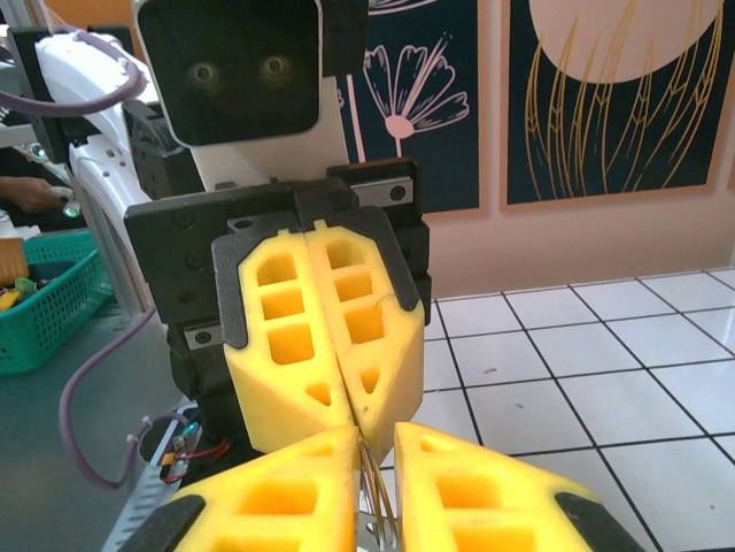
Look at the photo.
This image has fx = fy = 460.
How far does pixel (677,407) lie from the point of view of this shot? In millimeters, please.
436 millimeters
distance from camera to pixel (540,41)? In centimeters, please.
60.9 centimeters
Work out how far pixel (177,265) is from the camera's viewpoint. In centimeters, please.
14.5 centimeters
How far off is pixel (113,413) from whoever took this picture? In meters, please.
0.525 meters
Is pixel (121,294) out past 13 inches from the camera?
yes
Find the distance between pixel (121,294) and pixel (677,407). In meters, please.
0.766 meters
